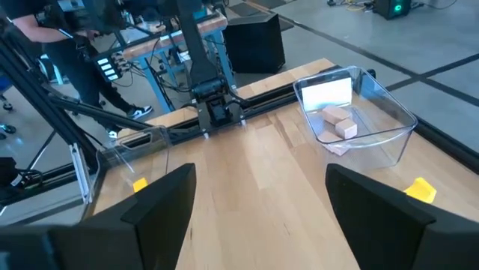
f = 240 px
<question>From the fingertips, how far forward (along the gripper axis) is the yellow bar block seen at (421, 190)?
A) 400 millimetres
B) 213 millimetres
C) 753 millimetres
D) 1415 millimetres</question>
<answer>B)</answer>
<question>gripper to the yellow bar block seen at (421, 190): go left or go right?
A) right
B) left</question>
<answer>A)</answer>
